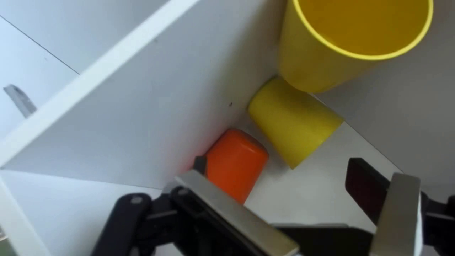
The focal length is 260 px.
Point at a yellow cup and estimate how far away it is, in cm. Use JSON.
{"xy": [343, 35], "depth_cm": 20.9}
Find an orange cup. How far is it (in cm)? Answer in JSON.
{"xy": [237, 155], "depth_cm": 27.2}
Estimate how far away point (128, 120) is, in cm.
13.8
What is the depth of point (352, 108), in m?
0.30
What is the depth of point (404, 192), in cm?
10.7
